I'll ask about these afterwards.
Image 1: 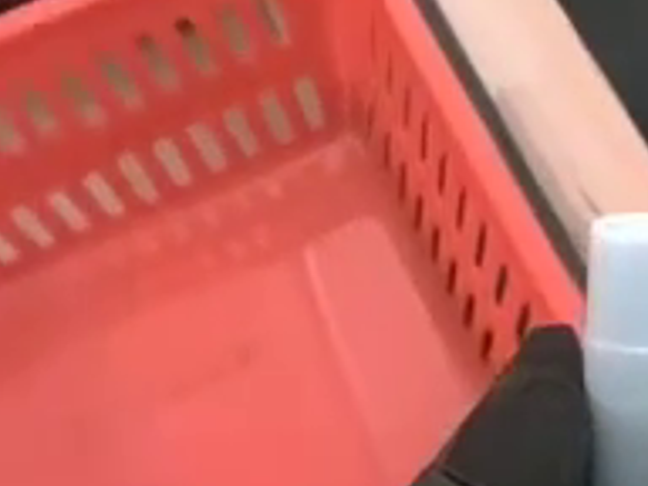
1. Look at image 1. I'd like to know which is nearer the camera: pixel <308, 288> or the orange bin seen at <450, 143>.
the orange bin seen at <450, 143>
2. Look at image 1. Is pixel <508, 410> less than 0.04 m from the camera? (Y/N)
N
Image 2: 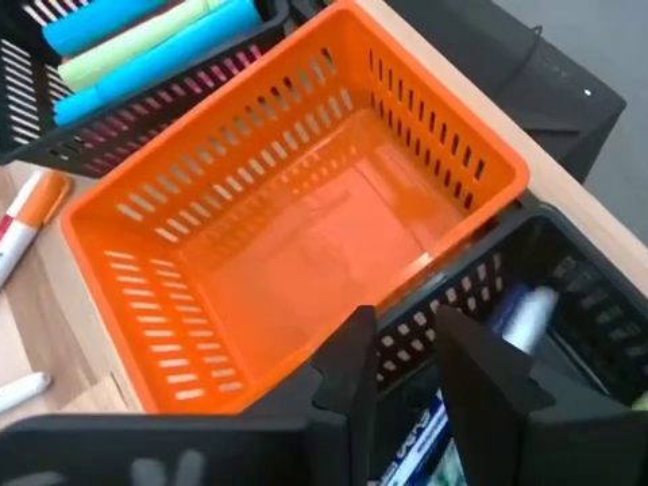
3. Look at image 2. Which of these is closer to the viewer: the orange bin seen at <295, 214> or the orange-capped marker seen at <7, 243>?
the orange bin
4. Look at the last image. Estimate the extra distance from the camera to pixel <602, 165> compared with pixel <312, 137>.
about 0.781 m
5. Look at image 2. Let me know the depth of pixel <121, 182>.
about 0.189 m
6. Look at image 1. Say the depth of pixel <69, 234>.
about 0.218 m
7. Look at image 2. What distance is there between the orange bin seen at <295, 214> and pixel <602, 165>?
about 1.058 m
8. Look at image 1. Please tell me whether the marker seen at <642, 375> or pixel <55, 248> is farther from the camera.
pixel <55, 248>
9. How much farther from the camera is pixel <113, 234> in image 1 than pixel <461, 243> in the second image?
0.078 m
